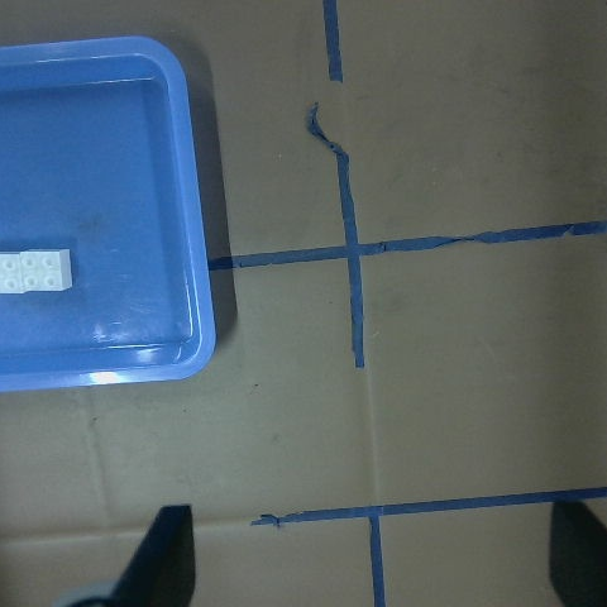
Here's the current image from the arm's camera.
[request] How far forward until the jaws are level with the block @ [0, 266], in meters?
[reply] 0.316 metres
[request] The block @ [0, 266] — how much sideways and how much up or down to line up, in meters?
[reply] Left 0.274 metres; up 0.059 metres
